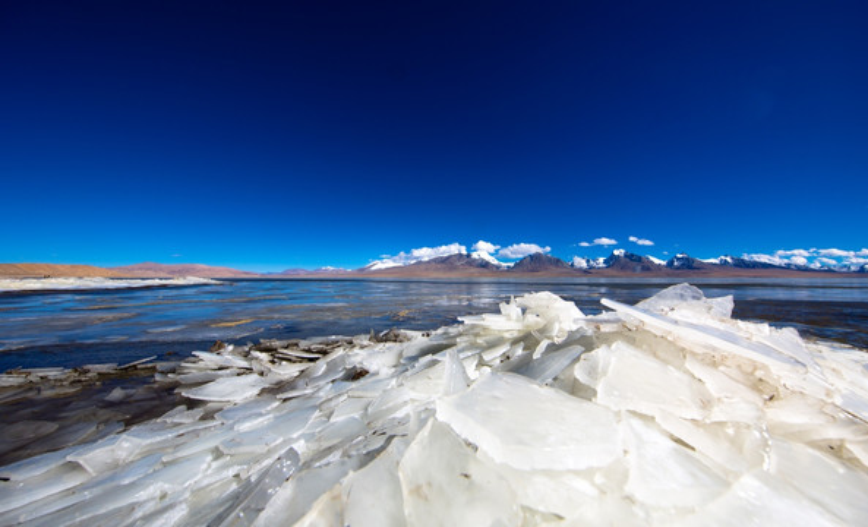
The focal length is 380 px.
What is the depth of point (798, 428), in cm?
74.9
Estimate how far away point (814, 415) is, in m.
0.756
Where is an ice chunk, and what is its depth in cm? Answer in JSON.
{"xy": [710, 338], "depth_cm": 91.6}
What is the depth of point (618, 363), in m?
0.776
